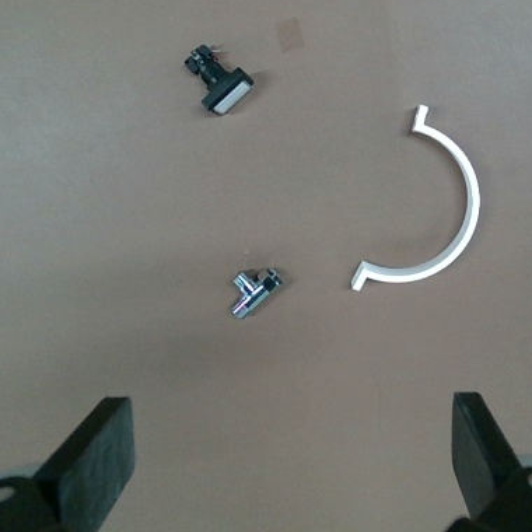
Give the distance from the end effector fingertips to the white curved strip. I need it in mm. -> Roughly 382 millimetres.
